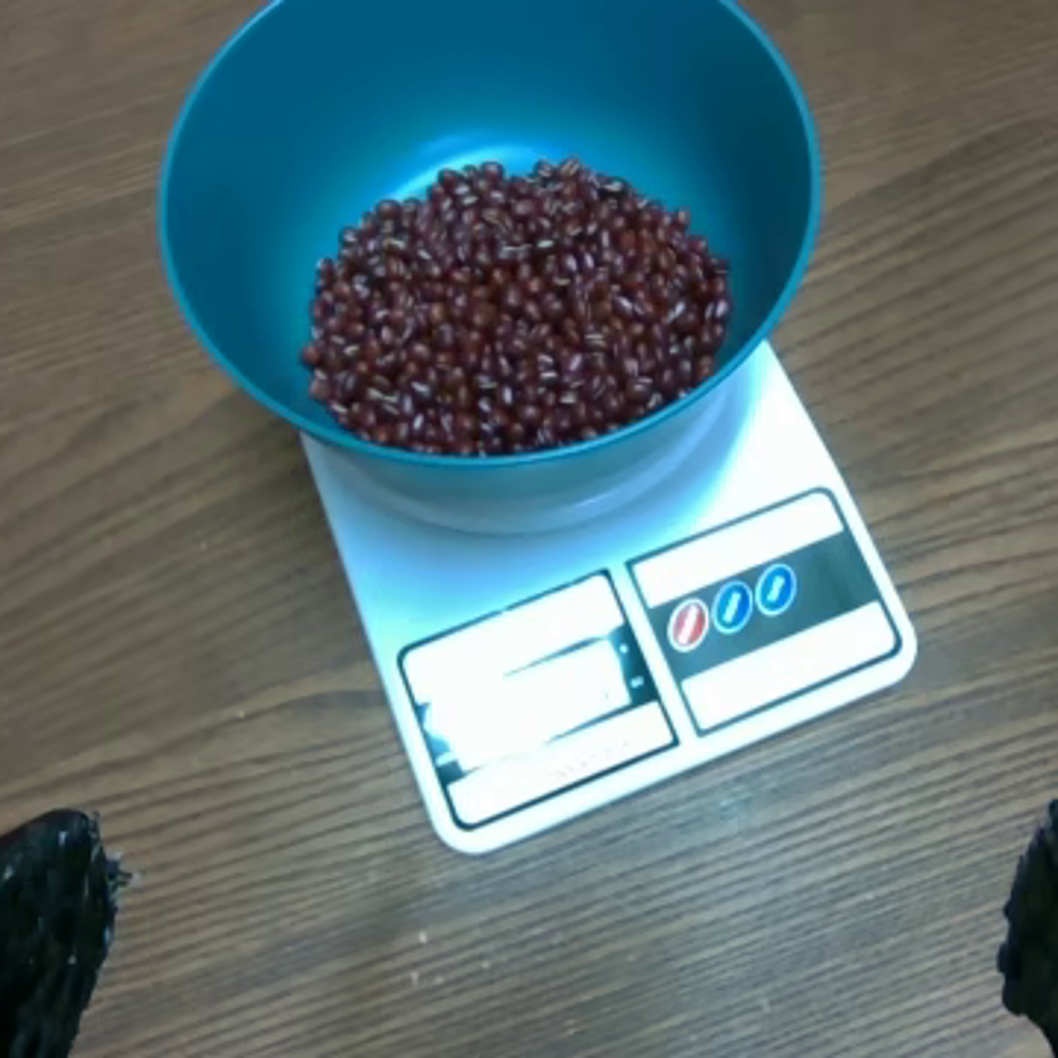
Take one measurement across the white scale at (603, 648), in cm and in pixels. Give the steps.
True size: about 15.3 cm
Edge pixels: (373, 655), (848, 492)
Apparent size = sqrt((848 - 373)^2 + (655 - 492)^2) = 502 px
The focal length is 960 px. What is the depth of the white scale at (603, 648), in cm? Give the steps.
Depth = focal length * true size / apparent size = 960 * 15.3 / 502 = 29.3 cm
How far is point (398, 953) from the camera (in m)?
0.272
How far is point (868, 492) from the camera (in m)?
0.319
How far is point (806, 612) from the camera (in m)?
0.287
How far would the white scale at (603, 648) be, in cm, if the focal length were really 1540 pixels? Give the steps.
Depth = focal length * true size / apparent size = 1540 * 15.3 / 502 = 46.9 cm
